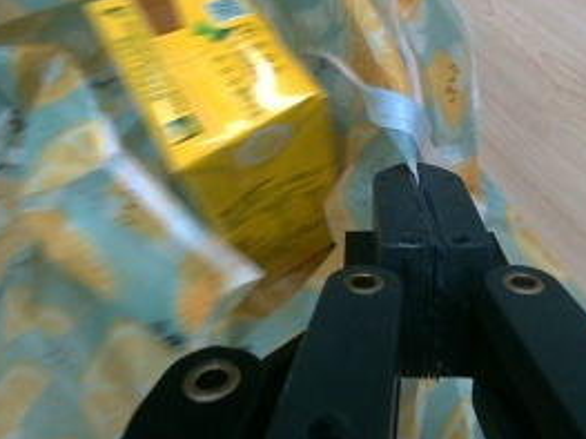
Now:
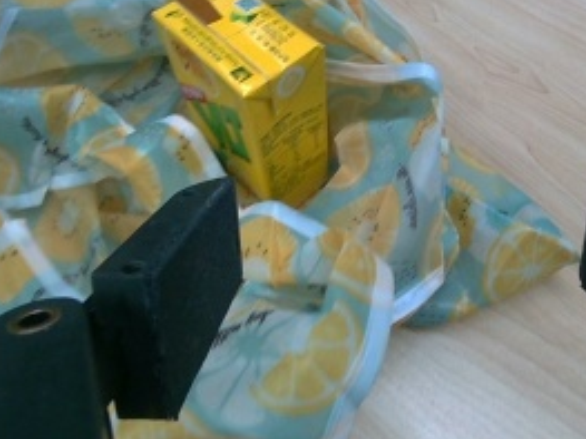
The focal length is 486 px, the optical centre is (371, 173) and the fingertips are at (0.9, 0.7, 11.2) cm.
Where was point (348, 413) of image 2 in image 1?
out of view
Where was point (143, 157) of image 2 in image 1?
[76, 232]
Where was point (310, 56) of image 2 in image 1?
[301, 110]
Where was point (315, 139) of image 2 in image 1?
[313, 204]
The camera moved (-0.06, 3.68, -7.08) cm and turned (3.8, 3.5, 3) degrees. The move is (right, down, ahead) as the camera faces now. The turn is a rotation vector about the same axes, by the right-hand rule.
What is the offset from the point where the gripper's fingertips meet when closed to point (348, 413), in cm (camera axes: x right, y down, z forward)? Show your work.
Same point in image 1: out of view, so can't triangulate
Estimated depth ~ 13.1 cm
Right of the camera = (x - centre x) * depth / focal length = (348 - 371) * 13.1 / 486 = -0.6 cm
Down from the camera = (y - centre y) * depth / focal length = (413 - 173) * 13.1 / 486 = 6.5 cm
From the fingertips = (right, down, depth) - fingertips = (-0.6, 6.5, 13.1) - (0.9, 0.7, 11.2) = (-1.5, 5.8, 1.9) cm
Between the fingers? no
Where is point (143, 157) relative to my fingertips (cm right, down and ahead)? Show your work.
Same point in image 1: (76, 232)
Lens distortion: small
Without the rotation = (76, 232) rotated by (-3.8, -3.5, -3) degrees = (35, 285)
Shift in y = 285 - 157 = 128 px
Pixels from centre = 285 - 173 = 112 px
Depth = (focal length * move down - pixels from centre * move ahead) / shift = (486 * 3.68 - 112 * (-7.08)) / 128 = (1788.48 - (-792.96)) / 128 = 2581.44 / 128 = 20.2 cm
Right of the camera = (x - centre x) * depth / focal length = (143 - 371) * 20.2 / 486 = -9.5 cm
Down from the camera = (y - centre y) * depth / focal length = (157 - 173) * 20.2 / 486 = -0.7 cm
From the fingertips = (right, down, depth) - fingertips = (-9.5, -0.7, 20.2) - (0.9, 0.7, 11.2) = (-10.4, -1.4, 9.0) cm
Between the fingers? no
